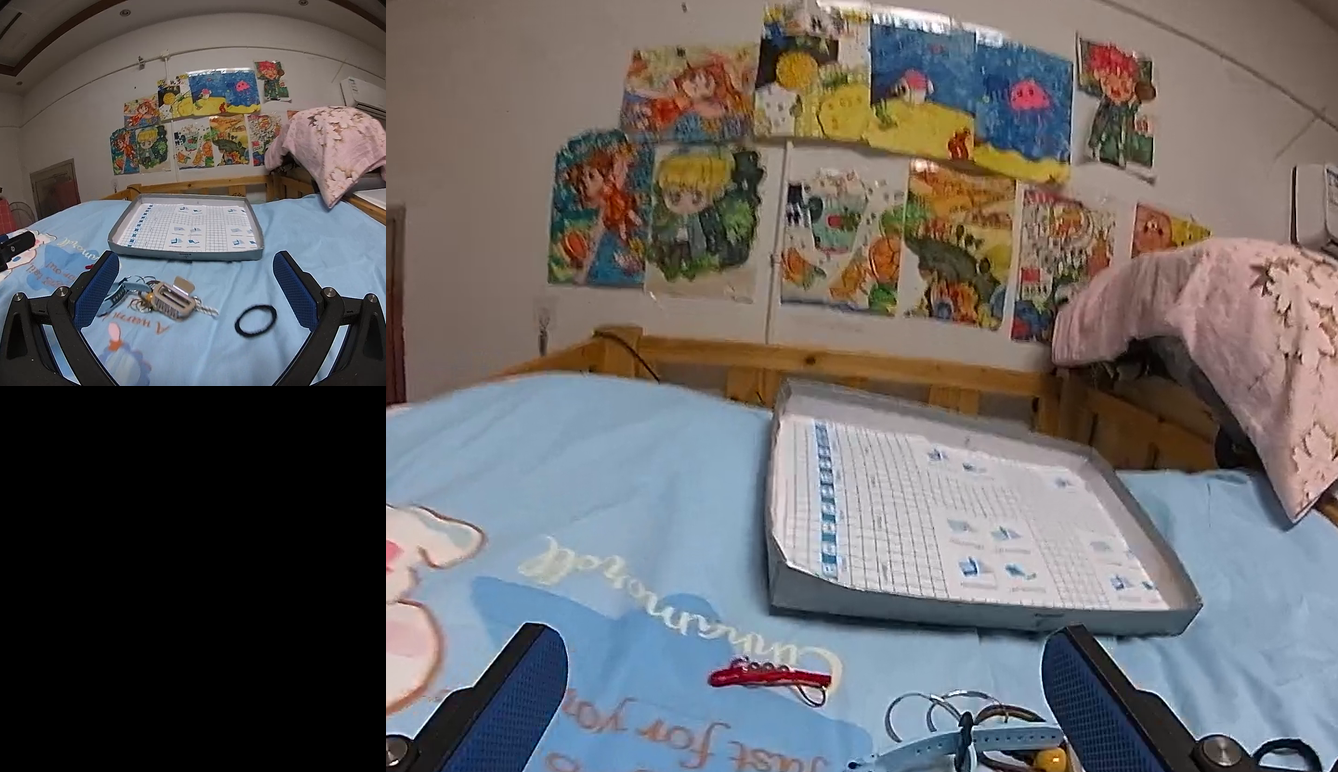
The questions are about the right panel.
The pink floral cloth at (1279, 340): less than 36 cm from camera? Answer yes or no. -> no
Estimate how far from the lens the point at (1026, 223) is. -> 129.8 cm
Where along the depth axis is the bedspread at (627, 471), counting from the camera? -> 38.1 cm
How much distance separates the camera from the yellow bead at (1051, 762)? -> 22.4 cm
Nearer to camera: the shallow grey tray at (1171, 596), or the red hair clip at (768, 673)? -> the red hair clip
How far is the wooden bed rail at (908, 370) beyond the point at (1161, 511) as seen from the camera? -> 74.5 cm
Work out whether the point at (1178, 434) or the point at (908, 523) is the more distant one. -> the point at (1178, 434)
